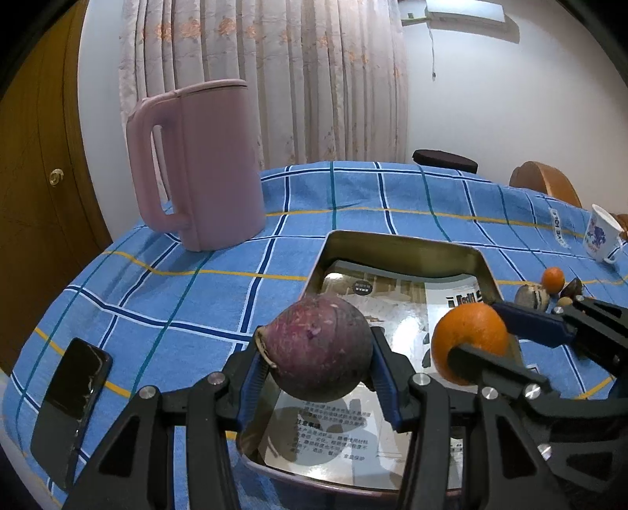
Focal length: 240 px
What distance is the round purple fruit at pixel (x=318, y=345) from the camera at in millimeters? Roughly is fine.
85
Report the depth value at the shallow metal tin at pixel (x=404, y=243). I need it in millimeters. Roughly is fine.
212
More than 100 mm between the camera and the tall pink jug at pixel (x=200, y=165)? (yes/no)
yes
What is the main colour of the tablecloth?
The tablecloth is mainly blue.
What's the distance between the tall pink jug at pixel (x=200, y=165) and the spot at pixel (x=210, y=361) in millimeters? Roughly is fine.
213
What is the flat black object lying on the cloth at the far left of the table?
It is a smartphone.
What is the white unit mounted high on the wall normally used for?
Cooling the room's air
